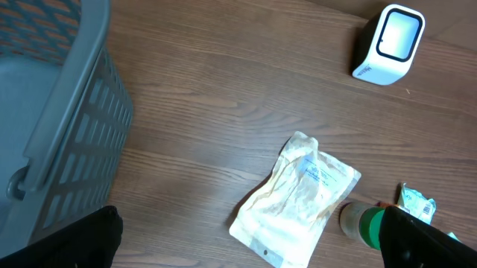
1. offset fingertips→the grey basket near (67, 104), gripper frame, all three axes
11.2 centimetres left; 2.1 centimetres up; 7.9 centimetres forward
2. my fingertips and the packet near (285, 212), less than 90 centimetres apart? Answer yes or no.
yes
